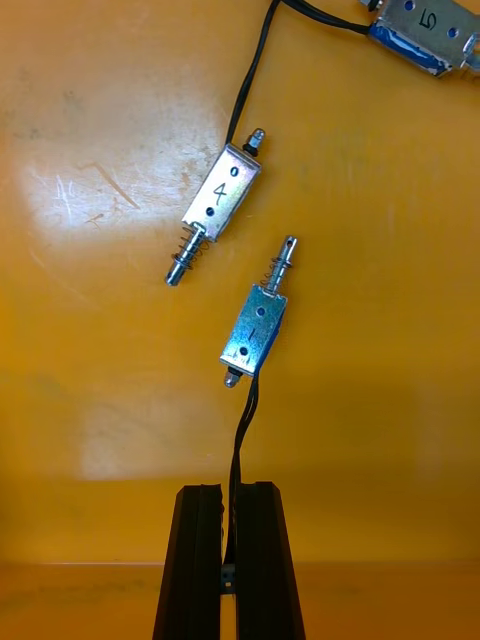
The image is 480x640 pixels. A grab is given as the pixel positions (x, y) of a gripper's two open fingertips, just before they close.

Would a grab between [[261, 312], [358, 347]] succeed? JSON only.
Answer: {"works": false, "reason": "finger_hits_object"}

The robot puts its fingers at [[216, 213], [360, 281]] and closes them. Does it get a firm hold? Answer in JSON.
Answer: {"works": false, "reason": "slips"}

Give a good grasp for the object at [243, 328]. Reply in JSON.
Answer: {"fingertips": [[212, 298], [304, 340]]}

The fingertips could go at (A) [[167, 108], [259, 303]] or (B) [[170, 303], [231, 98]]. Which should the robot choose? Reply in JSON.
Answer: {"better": "B", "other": "blocked"}

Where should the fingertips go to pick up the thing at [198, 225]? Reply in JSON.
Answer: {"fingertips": [[170, 182], [258, 237]]}

